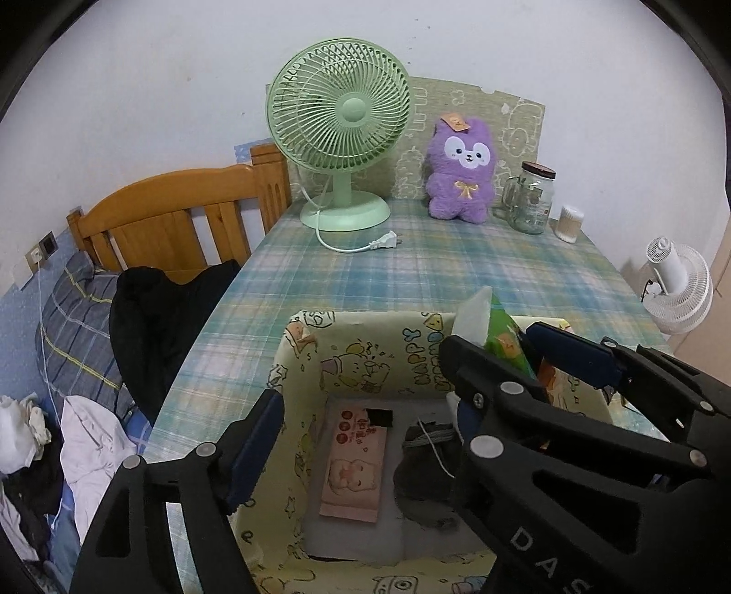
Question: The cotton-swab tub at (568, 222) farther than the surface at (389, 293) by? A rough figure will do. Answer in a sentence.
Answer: Subtracting the depth of the surface at (389, 293) from that of the cotton-swab tub at (568, 222) gives 112 mm.

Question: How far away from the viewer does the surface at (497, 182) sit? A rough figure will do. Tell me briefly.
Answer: The surface at (497, 182) is at a depth of 531 mm.

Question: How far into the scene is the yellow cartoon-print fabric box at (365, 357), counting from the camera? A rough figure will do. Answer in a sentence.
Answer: In this image, the depth of the yellow cartoon-print fabric box at (365, 357) is roughly 189 mm.

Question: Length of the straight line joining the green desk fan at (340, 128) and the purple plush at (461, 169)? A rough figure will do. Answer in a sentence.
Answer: From the green desk fan at (340, 128) to the purple plush at (461, 169) it is 246 mm.

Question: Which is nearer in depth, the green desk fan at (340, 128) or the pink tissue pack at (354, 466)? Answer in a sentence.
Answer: Looking at the green desk fan at (340, 128) and the pink tissue pack at (354, 466), what sits nearer the lens is the pink tissue pack.

